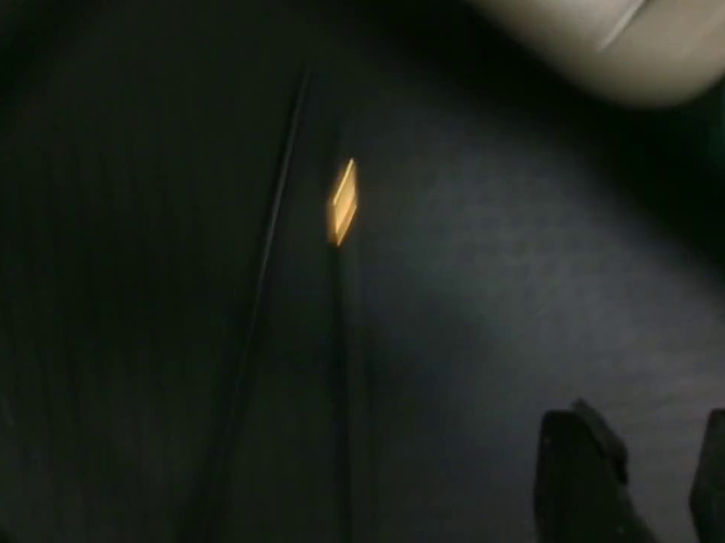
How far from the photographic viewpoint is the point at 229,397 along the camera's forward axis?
0.860 ft

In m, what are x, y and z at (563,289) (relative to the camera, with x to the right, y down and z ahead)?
(0.079, 0.007, 0.264)

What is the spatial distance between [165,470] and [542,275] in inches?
6.37

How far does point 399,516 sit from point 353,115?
15.6 cm

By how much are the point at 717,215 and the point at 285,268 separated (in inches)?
6.68

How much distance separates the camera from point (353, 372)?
0.863ft

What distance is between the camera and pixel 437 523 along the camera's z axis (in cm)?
25.9

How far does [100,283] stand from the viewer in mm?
264

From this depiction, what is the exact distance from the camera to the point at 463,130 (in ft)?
0.875

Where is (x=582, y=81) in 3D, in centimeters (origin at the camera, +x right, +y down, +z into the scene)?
(8.6, -7.4, 26.5)

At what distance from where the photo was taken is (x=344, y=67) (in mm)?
268

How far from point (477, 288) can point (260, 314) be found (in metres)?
0.084

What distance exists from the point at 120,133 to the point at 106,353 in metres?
0.083

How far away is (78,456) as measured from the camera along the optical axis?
260mm

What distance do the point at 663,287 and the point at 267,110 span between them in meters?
0.169

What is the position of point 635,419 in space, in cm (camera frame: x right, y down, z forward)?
(10.6, 5.8, 26.2)

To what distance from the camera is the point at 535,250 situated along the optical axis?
0.265m

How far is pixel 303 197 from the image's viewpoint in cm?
26.6
